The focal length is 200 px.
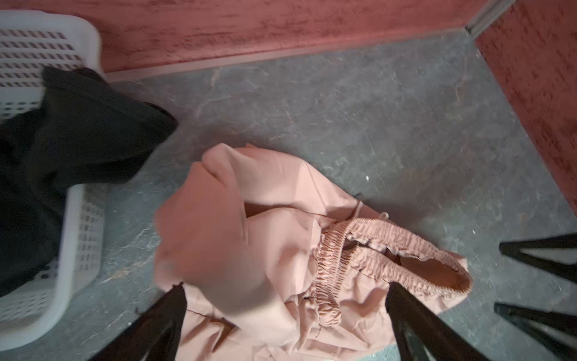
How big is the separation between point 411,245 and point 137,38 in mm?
545

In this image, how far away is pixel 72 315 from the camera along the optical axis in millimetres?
270

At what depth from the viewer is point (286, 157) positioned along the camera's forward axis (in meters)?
0.311

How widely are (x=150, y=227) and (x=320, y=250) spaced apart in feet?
0.851

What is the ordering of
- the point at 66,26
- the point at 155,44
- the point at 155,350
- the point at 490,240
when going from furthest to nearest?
the point at 490,240 → the point at 155,44 → the point at 66,26 → the point at 155,350

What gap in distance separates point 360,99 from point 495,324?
1.507 ft

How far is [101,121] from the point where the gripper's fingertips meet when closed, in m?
0.251

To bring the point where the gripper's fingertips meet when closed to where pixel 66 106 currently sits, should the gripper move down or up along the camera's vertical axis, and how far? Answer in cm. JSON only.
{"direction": "up", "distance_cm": 11.9}

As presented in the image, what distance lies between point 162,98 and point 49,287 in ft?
0.984

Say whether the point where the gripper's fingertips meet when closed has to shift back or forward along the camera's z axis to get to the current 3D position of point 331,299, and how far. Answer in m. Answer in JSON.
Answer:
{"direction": "forward", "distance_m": 0.188}

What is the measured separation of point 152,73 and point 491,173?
0.722 meters

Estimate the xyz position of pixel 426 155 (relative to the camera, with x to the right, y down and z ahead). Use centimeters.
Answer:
(29.5, -4.6, 42.7)

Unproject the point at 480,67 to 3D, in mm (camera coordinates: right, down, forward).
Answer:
(501, -269, 524)

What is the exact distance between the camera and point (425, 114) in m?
0.455

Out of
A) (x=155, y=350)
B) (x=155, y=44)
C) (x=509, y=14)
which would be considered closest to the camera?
(x=155, y=350)

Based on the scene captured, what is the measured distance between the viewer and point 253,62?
0.418m

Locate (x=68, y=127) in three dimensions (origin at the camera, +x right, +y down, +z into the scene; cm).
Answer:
(-21.4, -4.7, 19.9)

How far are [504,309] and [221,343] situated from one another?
12.89 inches

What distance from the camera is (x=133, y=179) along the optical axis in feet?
1.066

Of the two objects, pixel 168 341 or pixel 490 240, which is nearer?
pixel 168 341

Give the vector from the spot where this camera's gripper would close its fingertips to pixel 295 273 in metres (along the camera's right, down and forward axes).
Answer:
(0.012, 0.064, 0.171)

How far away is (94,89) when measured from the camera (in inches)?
8.66

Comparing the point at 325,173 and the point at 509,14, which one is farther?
the point at 509,14

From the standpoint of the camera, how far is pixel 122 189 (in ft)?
1.046

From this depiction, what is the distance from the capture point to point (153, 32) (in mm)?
344

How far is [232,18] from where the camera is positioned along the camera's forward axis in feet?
1.194
